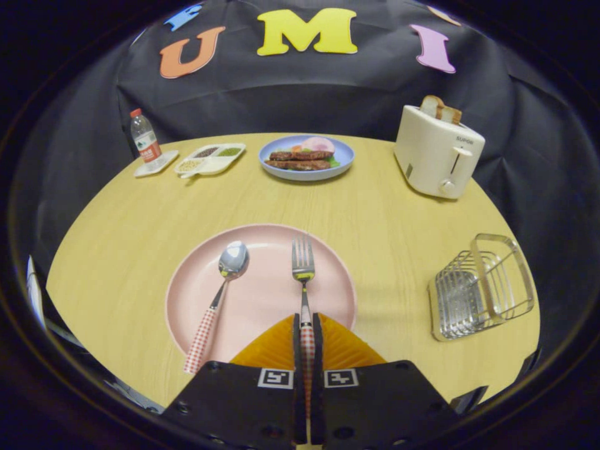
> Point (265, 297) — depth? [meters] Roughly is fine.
The camera is 0.20 meters from point (265, 297).
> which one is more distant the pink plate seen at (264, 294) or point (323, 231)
Looks like point (323, 231).
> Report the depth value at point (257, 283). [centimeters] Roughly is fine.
Its depth is about 22 centimeters.
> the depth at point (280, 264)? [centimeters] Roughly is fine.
That's 24 centimeters.
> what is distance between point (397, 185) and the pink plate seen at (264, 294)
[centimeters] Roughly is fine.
They're about 34 centimeters apart.
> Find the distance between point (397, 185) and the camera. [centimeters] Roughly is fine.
It's 37 centimeters away.
